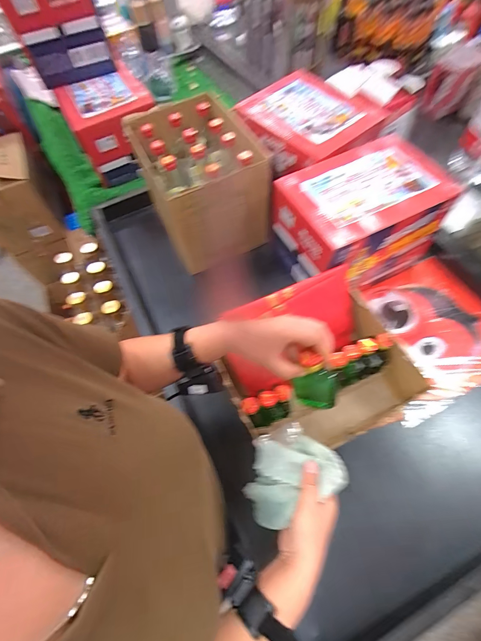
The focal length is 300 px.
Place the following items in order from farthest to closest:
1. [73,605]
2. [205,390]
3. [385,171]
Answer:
1. [385,171]
2. [205,390]
3. [73,605]

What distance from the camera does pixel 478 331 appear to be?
0.716 meters

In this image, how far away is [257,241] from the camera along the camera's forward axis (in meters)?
0.823

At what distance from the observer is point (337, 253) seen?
58.9cm

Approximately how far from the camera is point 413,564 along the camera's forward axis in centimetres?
51.1

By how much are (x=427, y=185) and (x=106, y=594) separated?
0.778 m

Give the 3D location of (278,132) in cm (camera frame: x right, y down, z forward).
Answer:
(9.5, -46.4, 78.0)

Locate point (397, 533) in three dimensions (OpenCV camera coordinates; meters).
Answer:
(0.295, 0.405, 0.546)

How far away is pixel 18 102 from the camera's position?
1.047 m

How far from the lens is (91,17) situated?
772mm

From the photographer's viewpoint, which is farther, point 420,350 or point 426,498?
point 420,350

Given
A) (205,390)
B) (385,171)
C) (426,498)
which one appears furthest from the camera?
(385,171)

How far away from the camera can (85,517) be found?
0.616 ft

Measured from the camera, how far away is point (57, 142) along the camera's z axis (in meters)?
0.978

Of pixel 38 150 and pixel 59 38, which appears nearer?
pixel 59 38

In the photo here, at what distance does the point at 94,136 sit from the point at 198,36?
2.458ft

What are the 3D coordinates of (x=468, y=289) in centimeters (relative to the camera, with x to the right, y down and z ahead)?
(58.2, -7.4, 77.9)

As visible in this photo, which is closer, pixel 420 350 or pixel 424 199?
pixel 424 199

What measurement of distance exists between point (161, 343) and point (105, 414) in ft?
0.583

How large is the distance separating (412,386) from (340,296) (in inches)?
8.57

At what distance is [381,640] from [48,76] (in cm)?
142.7

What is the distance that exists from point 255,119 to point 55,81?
1.866ft

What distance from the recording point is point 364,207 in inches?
24.12
